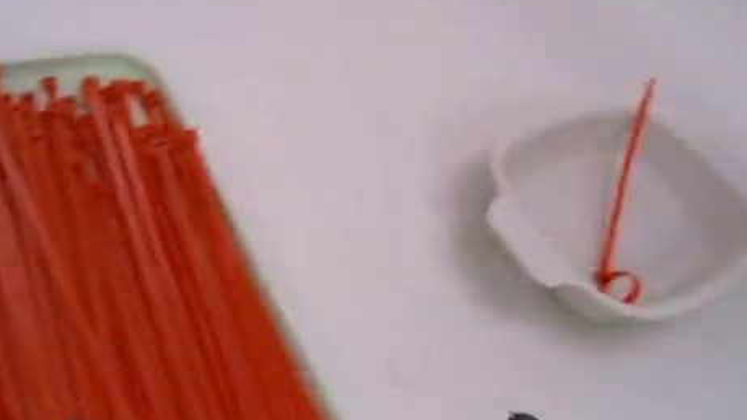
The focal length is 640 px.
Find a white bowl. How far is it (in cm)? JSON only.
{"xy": [692, 227], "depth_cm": 44.2}
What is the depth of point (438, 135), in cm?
44.2
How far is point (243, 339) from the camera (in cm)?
30.9
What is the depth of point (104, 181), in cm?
33.7
